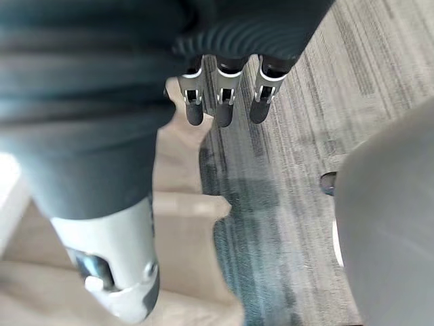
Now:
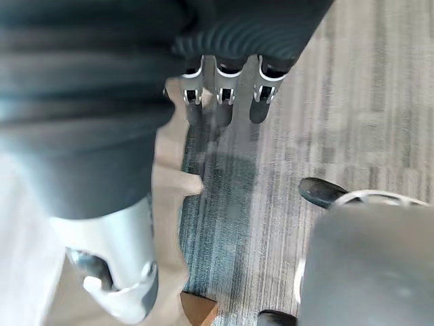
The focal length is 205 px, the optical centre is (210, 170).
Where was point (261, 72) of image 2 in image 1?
on the gripper
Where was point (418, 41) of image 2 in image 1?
[377, 25]
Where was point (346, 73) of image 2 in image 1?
[323, 72]
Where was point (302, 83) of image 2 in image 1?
[286, 92]
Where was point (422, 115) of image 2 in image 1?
[408, 84]
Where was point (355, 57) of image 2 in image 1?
[326, 56]
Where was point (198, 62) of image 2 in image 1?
on the gripper
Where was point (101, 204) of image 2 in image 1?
on the gripper
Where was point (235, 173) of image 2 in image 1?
[252, 191]
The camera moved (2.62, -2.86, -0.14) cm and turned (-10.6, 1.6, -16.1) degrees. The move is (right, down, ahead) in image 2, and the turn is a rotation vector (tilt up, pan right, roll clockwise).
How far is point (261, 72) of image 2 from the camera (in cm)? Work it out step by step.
In image 1: it moves with the camera, so can't triangulate
Estimated depth ≈ 11.4 cm
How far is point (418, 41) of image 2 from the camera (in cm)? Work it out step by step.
In image 1: (377, 25)
Lens distortion: too large to triangulate
Estimated depth ≈ 49.4 cm
